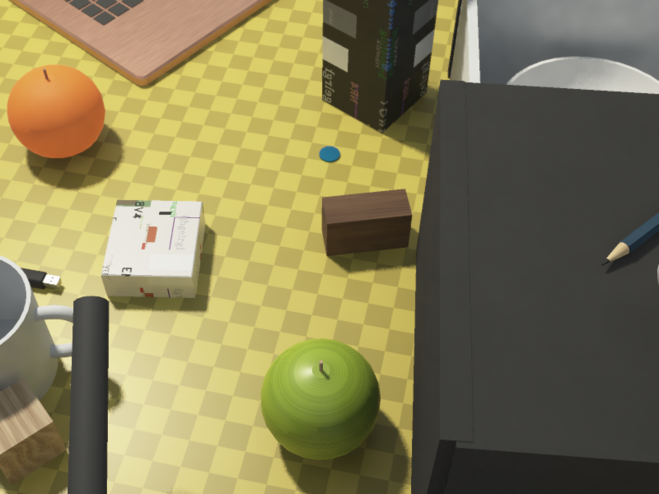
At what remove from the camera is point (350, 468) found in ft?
2.128

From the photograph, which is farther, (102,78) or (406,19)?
(102,78)

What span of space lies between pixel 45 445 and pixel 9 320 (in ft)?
0.418

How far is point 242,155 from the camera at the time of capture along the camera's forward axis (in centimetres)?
83.6

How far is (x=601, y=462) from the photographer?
1.499 ft

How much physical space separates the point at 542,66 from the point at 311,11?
0.274m

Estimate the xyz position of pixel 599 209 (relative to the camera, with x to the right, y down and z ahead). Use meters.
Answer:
(0.163, -0.023, 0.555)

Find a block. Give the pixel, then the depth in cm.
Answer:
[366,221], 73.8 cm

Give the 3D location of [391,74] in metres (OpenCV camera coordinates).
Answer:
(0.055, -0.152, 0.806)

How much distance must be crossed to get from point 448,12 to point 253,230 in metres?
0.355

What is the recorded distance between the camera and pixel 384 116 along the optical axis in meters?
0.839

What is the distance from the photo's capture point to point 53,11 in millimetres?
942

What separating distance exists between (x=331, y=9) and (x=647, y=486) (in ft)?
1.592

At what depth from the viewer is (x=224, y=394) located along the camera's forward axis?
26.91 inches

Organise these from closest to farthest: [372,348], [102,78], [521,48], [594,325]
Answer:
1. [594,325]
2. [372,348]
3. [521,48]
4. [102,78]

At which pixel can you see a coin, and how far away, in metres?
(329, 154), 0.836 metres

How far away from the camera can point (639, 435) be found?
0.462 meters

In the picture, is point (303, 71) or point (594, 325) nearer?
point (594, 325)

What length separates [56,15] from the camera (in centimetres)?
93.9
